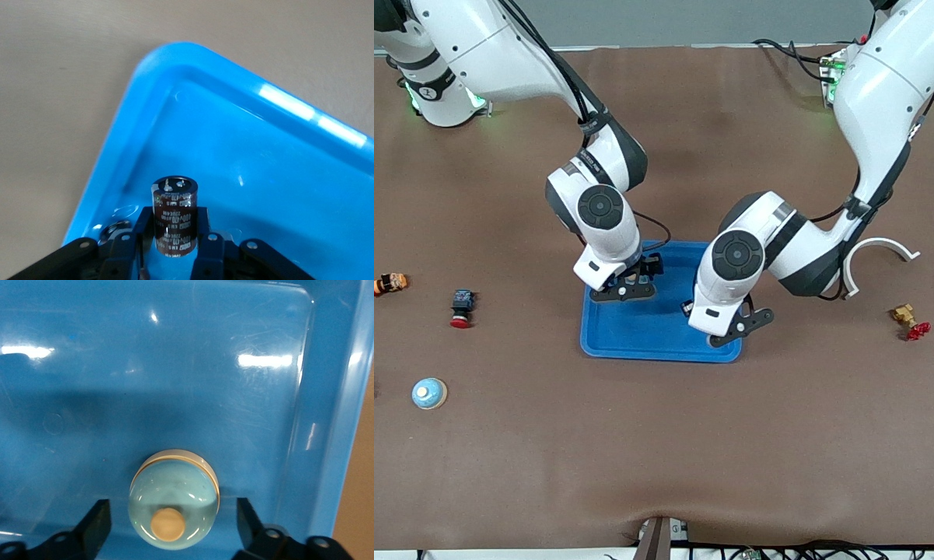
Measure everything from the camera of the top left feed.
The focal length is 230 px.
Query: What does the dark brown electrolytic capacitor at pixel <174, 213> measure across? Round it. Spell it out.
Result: three centimetres
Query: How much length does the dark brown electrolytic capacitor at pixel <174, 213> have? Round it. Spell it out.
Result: five centimetres
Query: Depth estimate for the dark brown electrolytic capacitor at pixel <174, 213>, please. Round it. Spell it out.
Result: fourteen centimetres
